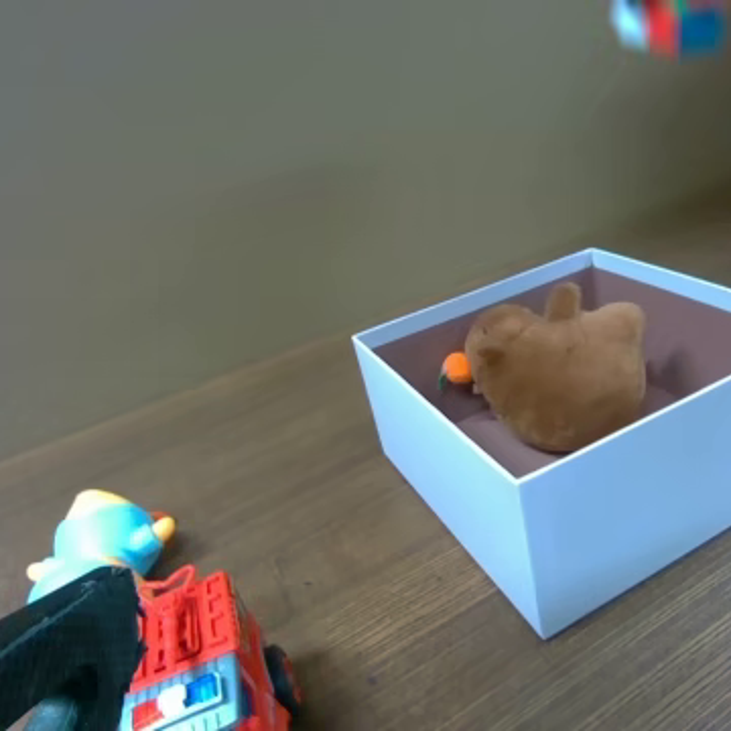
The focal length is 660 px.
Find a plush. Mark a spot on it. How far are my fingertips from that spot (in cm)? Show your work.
Where the fingertips would meet: at (450, 601), depth: about 9.5 cm
Plush: at (557, 364), depth: about 39.1 cm
Forward = object depth - fingertip depth = 39.1 - 9.5 = 29.6 cm
Right of the fingertips: about 6.0 cm
Down from the fingertips: about -3.6 cm
Total distance = sqrt(forward^2 + right^2 + down^2) = sqrt(29.6^2 + 6.0^2 + (-3.6)^2) = 30.4 cm
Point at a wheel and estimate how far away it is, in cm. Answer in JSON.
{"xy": [277, 658], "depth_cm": 27.7}
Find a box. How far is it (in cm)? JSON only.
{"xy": [573, 520], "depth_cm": 27.3}
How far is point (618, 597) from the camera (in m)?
0.310
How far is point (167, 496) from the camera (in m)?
0.454
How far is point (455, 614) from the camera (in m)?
0.320
